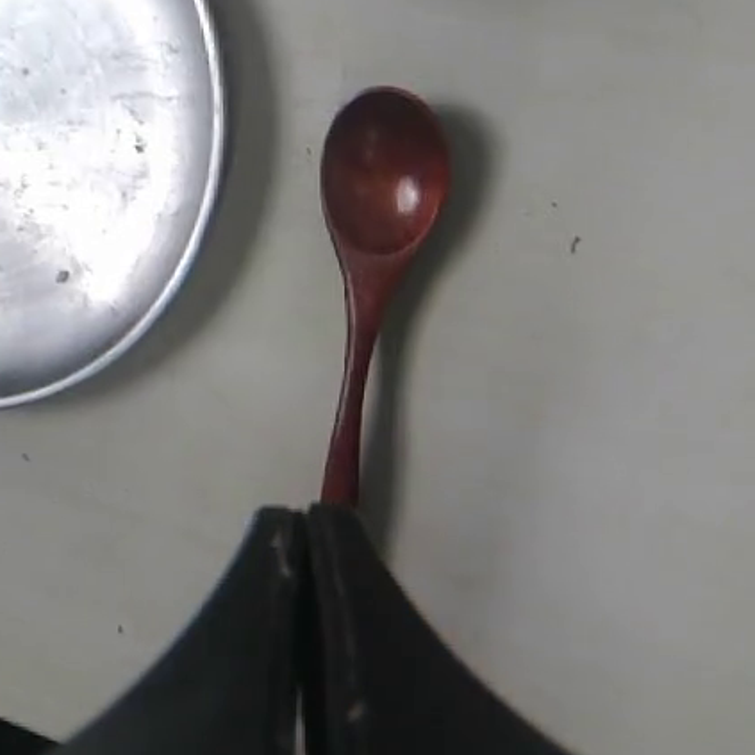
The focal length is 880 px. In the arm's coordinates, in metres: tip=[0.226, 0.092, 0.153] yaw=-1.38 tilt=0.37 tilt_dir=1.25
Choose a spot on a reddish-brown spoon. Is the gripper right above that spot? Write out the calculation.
Reddish-brown spoon: at (384, 170)
Where the gripper would land: (471, 351)
Gap right in the image ≈ -0.027 m
Gap up in the image ≈ 0.055 m
Image right, in the arm's axes = (cos(yaw), sin(yaw)) = (cos(-1.38), sin(-1.38)) = (0.190, -0.982)
Image up, in the arm's axes = (-sin(yaw), cos(yaw)) = (0.982, 0.190)
Move = gap right × image right + gap up × image up = -0.027 × (0.190, -0.982) + 0.055 × (0.982, 0.190) = (0.049, 0.037) m
Goal = tip + move = (0.226, 0.092) + (0.049, 0.037) = (0.275, 0.129) m
Distance to move = √(0.049² + 0.037²) = 0.061 m
Lined up (within 0.02 m)? 0.061 ≥ 0.02, so no
